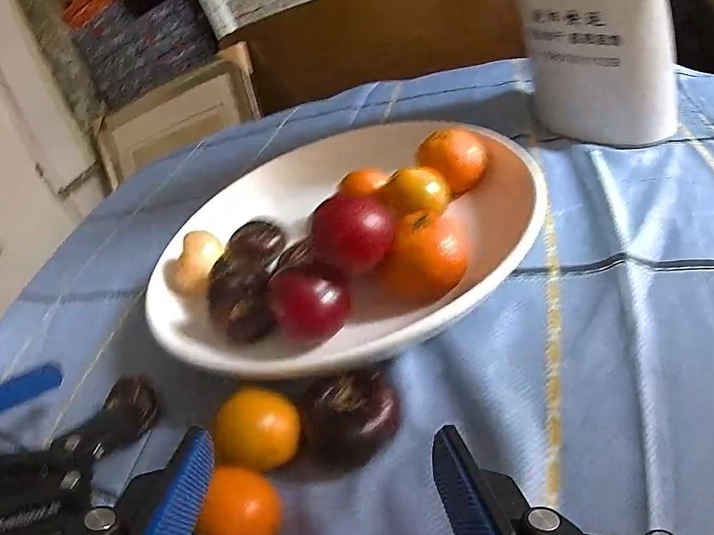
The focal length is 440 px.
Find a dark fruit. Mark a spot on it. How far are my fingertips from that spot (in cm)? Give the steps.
Where the fingertips would meet: at (328, 443), depth ≈ 12.9 cm
Dark fruit: at (312, 302), depth ≈ 19.9 cm
Forward = object depth - fingertip depth = 19.9 - 12.9 = 7.0 cm
Right of the fingertips ≈ -0.7 cm
Down from the fingertips ≈ -4.6 cm
Distance = √(forward² + right² + down²) = √(7.0² + (-0.7)² + (-4.6)²) = 8.4 cm
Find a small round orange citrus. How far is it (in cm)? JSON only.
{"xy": [457, 153], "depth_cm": 25.3}
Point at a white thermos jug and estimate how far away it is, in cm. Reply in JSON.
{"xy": [613, 98], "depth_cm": 24.5}
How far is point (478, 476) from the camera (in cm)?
9.0
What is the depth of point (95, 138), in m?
1.342
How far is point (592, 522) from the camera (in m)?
0.122
